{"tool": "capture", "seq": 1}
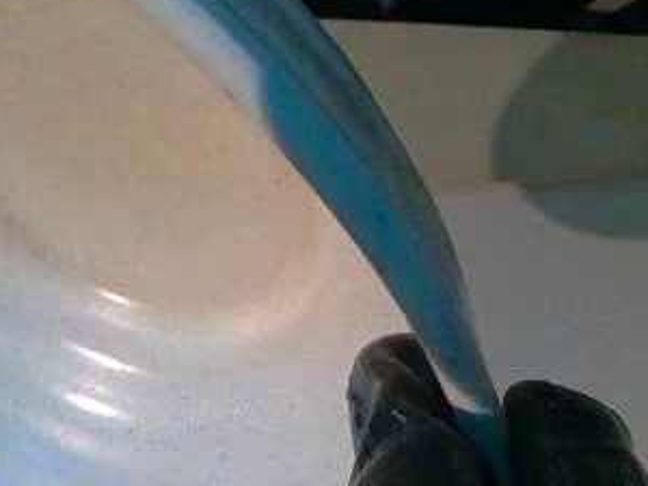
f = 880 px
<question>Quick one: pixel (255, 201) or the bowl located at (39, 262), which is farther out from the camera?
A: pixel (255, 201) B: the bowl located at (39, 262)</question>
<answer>B</answer>
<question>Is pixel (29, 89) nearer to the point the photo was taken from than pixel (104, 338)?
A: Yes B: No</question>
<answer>A</answer>
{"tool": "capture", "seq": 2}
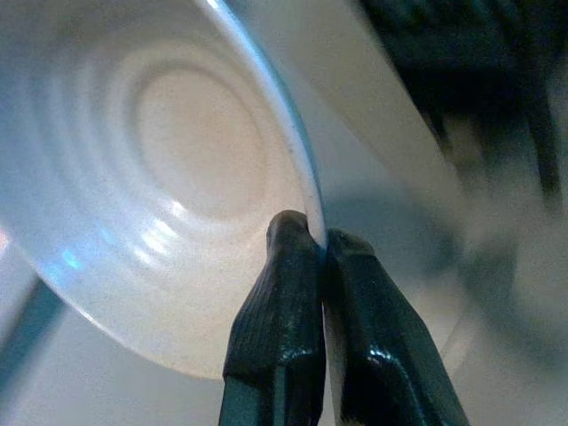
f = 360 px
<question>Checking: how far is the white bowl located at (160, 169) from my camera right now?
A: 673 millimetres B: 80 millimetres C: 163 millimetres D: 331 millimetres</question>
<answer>C</answer>
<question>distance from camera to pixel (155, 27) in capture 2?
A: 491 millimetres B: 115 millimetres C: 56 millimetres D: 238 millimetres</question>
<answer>B</answer>
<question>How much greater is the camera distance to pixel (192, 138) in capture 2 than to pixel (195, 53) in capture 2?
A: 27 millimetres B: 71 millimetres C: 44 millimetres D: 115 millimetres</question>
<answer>A</answer>
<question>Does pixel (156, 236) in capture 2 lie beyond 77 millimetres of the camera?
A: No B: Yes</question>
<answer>B</answer>
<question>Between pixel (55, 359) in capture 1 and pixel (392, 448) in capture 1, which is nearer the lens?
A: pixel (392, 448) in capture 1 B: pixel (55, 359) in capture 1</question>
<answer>A</answer>
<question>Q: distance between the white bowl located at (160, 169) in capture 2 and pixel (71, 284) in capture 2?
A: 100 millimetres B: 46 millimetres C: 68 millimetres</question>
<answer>C</answer>
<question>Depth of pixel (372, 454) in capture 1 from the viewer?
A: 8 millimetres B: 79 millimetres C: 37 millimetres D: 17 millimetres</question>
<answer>B</answer>
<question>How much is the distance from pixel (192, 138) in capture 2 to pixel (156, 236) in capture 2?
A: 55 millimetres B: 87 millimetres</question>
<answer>A</answer>
